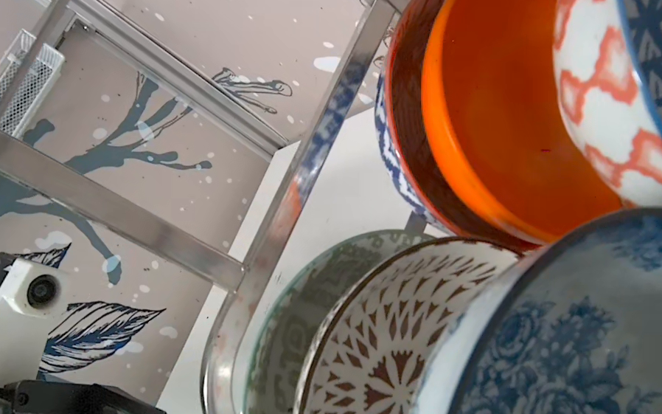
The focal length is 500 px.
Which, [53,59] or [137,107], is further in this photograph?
[137,107]

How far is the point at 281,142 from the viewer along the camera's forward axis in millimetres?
895

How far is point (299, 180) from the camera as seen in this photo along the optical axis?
236 mm

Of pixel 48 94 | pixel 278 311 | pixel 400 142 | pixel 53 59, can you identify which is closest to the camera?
pixel 278 311

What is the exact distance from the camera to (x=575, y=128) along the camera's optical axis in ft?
0.470

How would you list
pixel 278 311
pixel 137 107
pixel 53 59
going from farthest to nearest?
1. pixel 137 107
2. pixel 53 59
3. pixel 278 311

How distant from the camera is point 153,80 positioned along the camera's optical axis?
2.731ft

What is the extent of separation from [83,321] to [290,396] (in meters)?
0.691

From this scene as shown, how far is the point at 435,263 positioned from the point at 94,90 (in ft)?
2.481

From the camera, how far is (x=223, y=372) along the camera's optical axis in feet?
0.697

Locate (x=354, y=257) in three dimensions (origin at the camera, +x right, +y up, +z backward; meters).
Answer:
(0.010, -0.018, -0.183)

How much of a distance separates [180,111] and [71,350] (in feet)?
1.260

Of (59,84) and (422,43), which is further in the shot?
(59,84)

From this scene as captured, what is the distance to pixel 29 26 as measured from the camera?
0.757 meters

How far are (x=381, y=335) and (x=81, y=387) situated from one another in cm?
27.4

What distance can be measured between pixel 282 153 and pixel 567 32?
699mm

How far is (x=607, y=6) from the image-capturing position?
119mm

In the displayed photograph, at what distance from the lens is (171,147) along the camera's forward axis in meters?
0.837

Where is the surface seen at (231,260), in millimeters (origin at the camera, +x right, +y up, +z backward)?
(-43, -23, -219)

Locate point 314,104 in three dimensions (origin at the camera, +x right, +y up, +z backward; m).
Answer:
(-0.021, 0.138, -0.755)

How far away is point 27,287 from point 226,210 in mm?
546

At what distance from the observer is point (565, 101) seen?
14.4 cm

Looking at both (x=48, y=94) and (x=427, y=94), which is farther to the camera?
(x=48, y=94)
